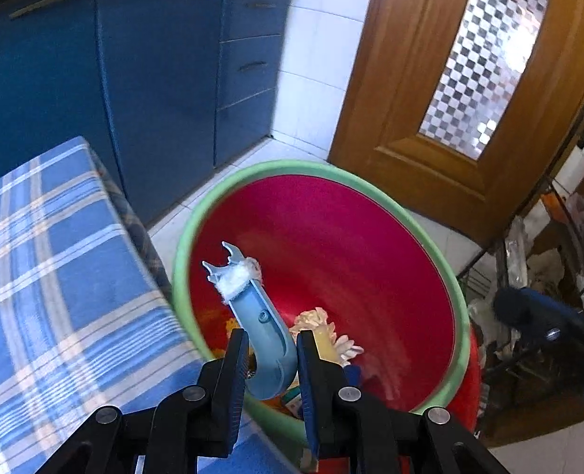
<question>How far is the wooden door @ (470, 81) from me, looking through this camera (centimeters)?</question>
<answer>71.8</answer>
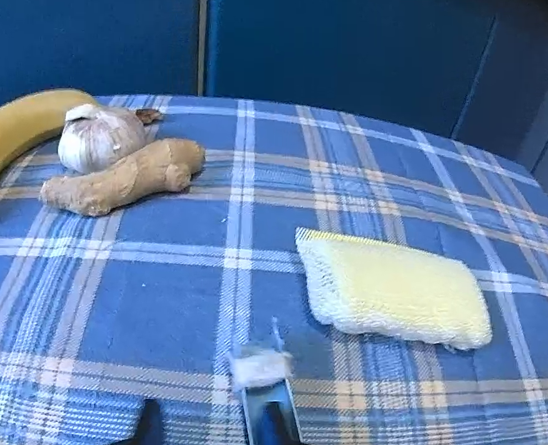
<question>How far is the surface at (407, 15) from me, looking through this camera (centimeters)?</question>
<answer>47.4</answer>
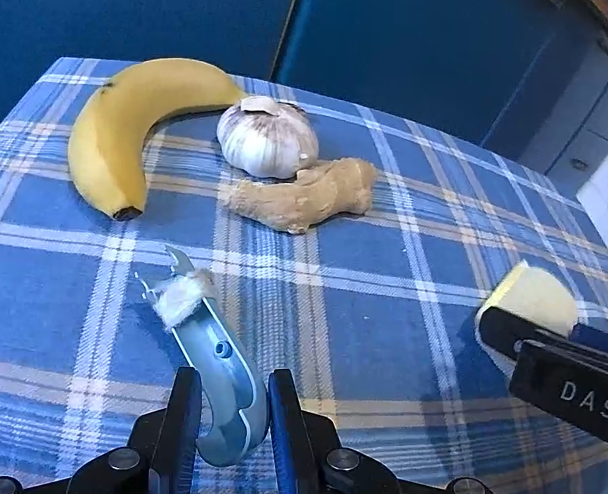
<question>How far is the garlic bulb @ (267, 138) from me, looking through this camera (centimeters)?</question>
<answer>20.6</answer>
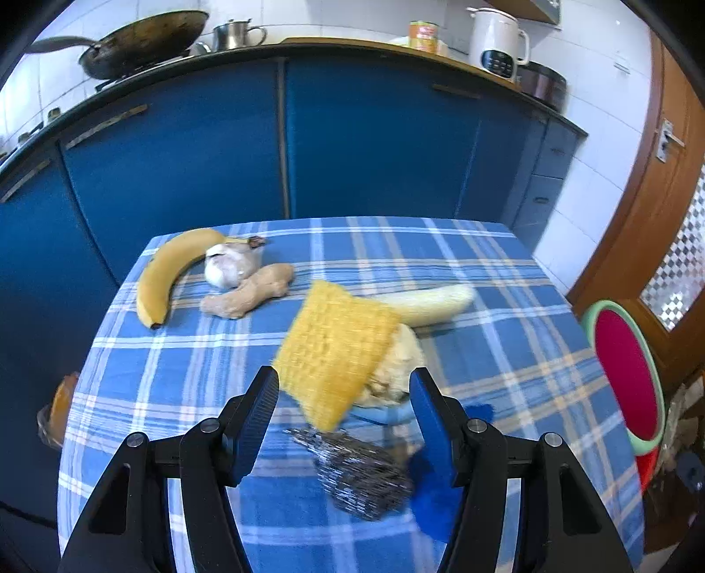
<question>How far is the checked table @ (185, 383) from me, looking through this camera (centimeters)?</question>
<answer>18.2</answer>
